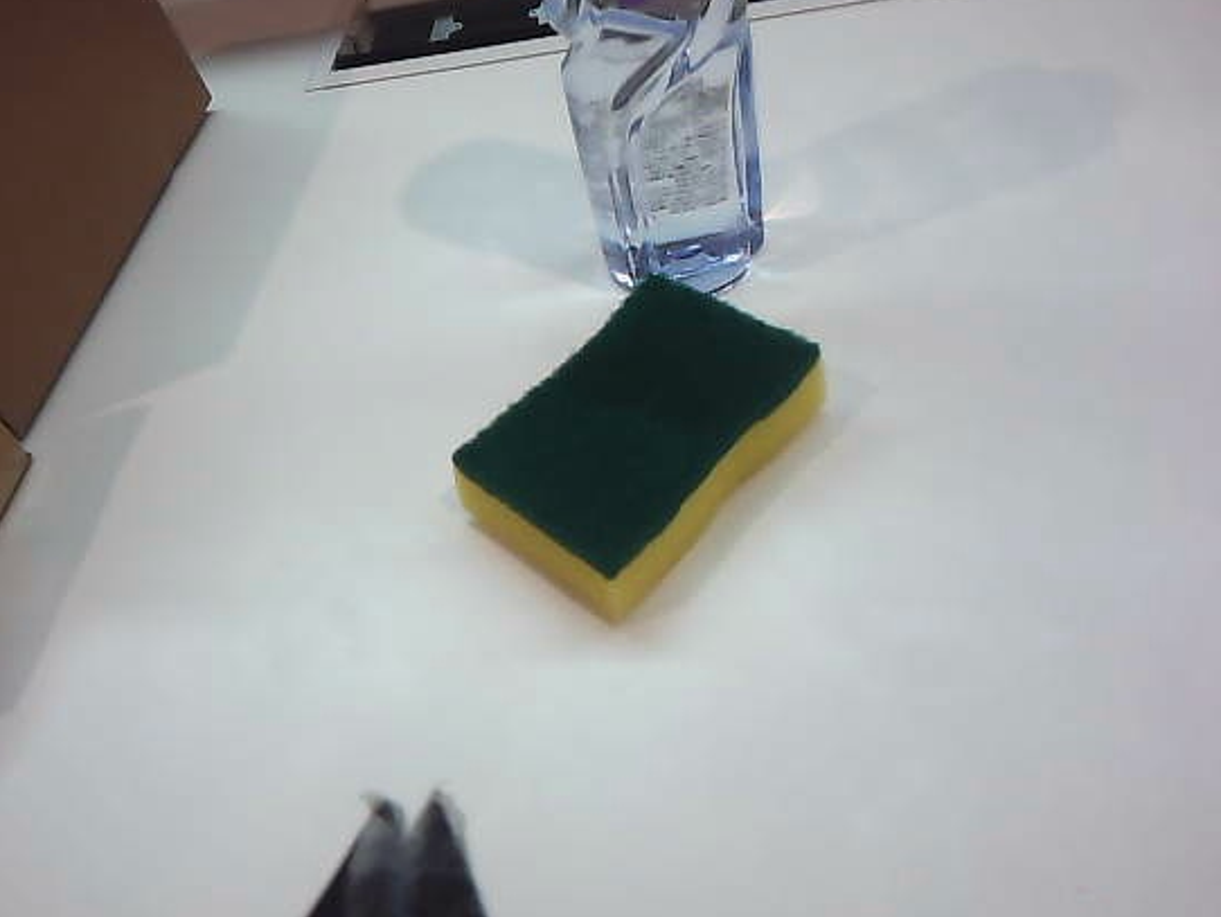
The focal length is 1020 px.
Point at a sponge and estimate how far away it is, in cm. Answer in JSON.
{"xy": [602, 474], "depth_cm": 30.9}
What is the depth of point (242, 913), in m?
0.28
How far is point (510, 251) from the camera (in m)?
0.43
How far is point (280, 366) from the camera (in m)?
0.41
